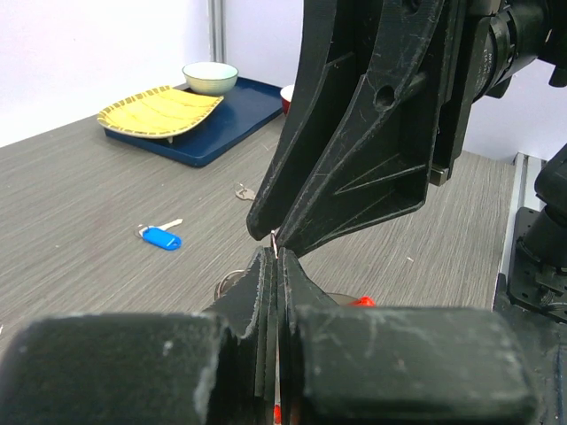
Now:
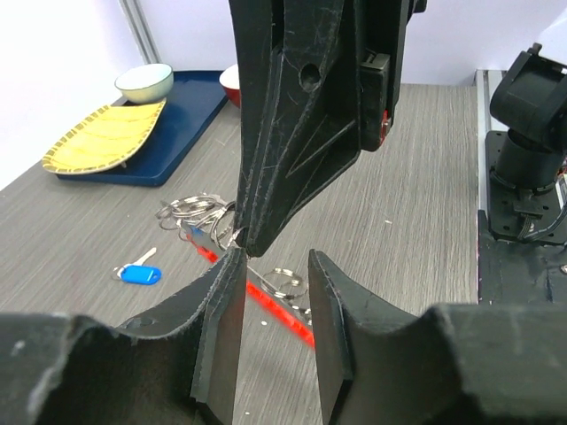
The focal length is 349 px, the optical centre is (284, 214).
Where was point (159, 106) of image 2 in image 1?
[217, 100]
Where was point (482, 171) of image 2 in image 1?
[508, 240]
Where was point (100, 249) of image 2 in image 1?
[128, 205]
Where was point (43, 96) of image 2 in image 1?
[115, 61]
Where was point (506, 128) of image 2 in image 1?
[541, 207]
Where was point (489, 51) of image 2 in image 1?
[532, 140]
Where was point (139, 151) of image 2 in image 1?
[188, 132]
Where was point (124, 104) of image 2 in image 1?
[185, 89]
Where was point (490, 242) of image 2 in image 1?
[506, 304]
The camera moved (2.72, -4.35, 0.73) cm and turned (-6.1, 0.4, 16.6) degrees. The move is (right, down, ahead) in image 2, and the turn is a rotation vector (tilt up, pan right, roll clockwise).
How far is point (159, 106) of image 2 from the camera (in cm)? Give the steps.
Match in image 1: (217, 100)
Lens distortion: small
With the camera's turn undone = (217, 100) rotated by (6.1, -0.4, -16.6) degrees = (175, 83)
Parallax in y = 83 - 106 = -23 px
Pixels from centre = 83 - 214 = -131 px
Depth = (focal length * move down - pixels from centre * move ahead) / parallax = (349 * (-4.35) - (-131) * 0.73) / (-23) = (-1518.15 - (-95.63)) / (-23) = -1422.52 / (-23) = 61.8 cm
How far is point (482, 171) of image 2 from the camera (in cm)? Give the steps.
Match in image 1: (508, 240)
Lens distortion: small
With the camera's turn undone = (508, 240) rotated by (6.1, -0.4, -16.6) degrees = (499, 138)
Parallax in y = 138 - 171 = -33 px
Pixels from centre = 138 - 214 = -76 px
Depth = (focal length * move down - pixels from centre * move ahead) / parallax = (349 * (-4.35) - (-76) * 0.73) / (-33) = (-1518.15 - (-55.48)) / (-33) = -1462.67 / (-33) = 44.3 cm
